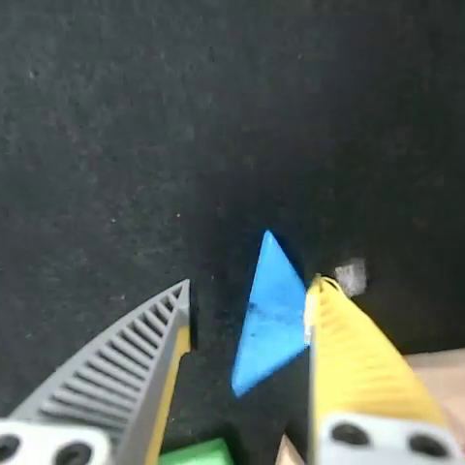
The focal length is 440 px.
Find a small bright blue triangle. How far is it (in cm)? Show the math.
Location: (270, 308)
Endpoints: (246, 312), (303, 325)
Apparent size = √((303 − 246)² + (325 − 312)²) = 58 px
True size ≈ 1.6 cm
Distance = focal length × true size ÷ apparent size = 440 × 1.6 ÷ 58 = 12.1 cm
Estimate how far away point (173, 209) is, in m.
0.119
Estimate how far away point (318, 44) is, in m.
0.111
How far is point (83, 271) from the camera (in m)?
0.123
